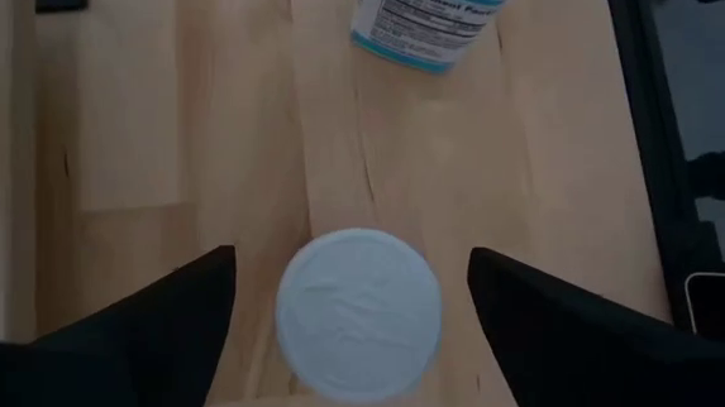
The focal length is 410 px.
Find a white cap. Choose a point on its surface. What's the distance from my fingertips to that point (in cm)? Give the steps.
Where the fingertips would meet: pixel (361, 270), depth ≈ 11.0 cm
White cap: pixel (357, 302), depth ≈ 8.8 cm
Ahead = object depth - fingertip depth = 8.8 - 11.0 = -2.2 cm
Right of the fingertips ≈ -0.3 cm
Down from the fingertips ≈ 0.3 cm
Total distance = √(ahead² + right² + down²) = √((-2.2)² + (-0.3)² + 0.3²) = 2.2 cm
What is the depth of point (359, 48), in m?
0.180
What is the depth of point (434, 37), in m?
0.152
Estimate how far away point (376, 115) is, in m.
0.176
